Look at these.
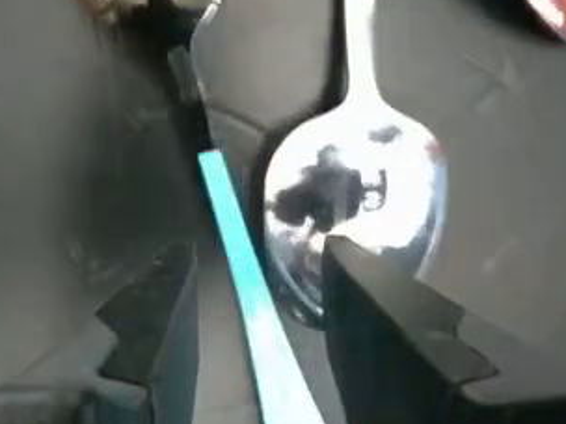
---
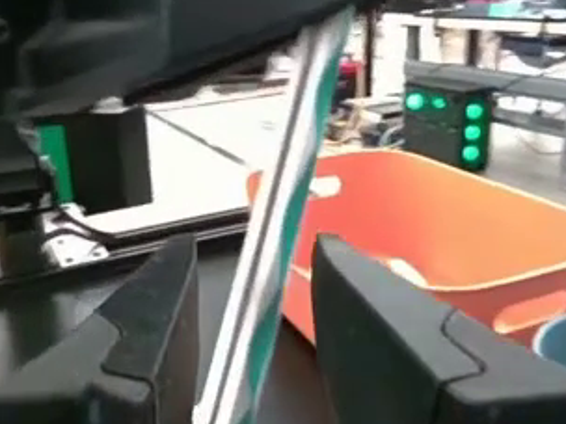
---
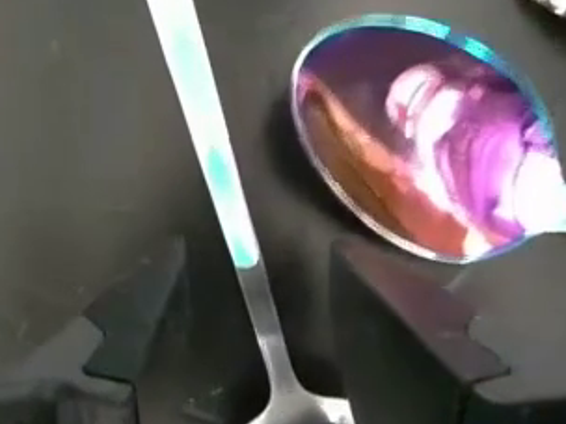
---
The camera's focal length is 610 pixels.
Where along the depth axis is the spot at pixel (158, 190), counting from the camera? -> 128 mm
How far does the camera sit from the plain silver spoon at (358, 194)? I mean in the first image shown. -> 127 mm
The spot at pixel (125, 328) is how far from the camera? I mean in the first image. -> 69 mm
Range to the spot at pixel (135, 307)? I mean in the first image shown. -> 75 mm
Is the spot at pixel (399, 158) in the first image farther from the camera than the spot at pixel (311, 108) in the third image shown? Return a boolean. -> true
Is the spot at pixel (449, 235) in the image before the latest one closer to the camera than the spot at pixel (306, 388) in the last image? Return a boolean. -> false
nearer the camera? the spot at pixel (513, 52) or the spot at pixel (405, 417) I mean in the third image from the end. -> the spot at pixel (405, 417)
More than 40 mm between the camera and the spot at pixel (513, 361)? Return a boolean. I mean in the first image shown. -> true
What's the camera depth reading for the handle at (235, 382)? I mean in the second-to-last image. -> 132 mm
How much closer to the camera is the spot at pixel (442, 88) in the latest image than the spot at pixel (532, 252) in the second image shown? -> 408 mm
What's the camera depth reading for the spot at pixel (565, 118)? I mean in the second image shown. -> 3298 mm
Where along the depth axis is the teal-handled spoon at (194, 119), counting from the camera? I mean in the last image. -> 129 mm
